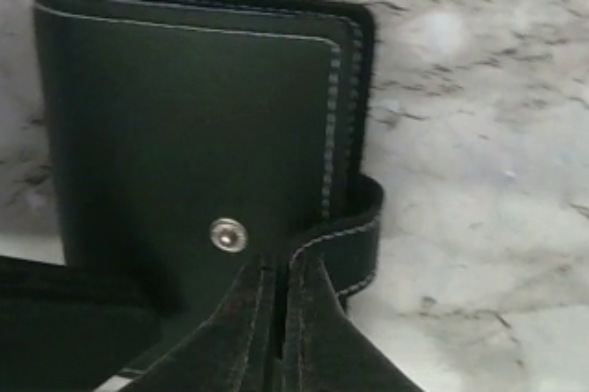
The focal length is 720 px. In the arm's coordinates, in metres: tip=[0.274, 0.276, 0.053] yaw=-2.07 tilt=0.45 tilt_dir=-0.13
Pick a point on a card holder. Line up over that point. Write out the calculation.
Card holder: pixel (207, 109)
Where the gripper would land: (304, 239)
Error right in the picture ≈ -0.022 m
Error up in the picture ≈ 0.029 m
Picture right, in the arm's axes = (cos(yaw), sin(yaw)) = (cos(-2.07), sin(-2.07)) = (-0.479, -0.878)
Picture up, in the arm's axes = (-sin(yaw), cos(yaw)) = (0.878, -0.479)
Move = error right × picture right + error up × picture up = -0.022 × (-0.479, -0.878) + 0.029 × (0.878, -0.479) = (0.036, 0.005) m
Goal = tip + move = (0.274, 0.276) + (0.036, 0.005) = (0.310, 0.281) m
Length of the move = √(0.036² + 0.005²) = 0.036 m
Lined up before moving (within 0.02 m)? 0.036 ≥ 0.02, so no
